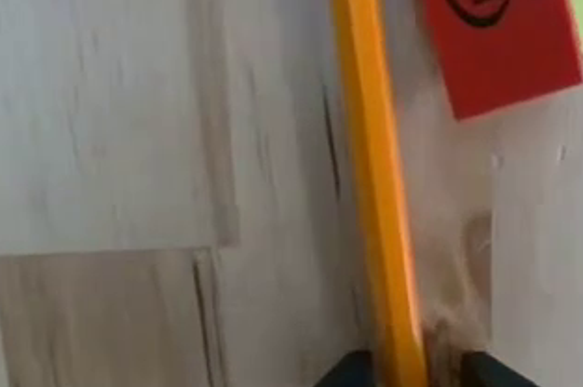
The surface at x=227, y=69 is zero centimetres above the table.
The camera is ten centimetres above the table.
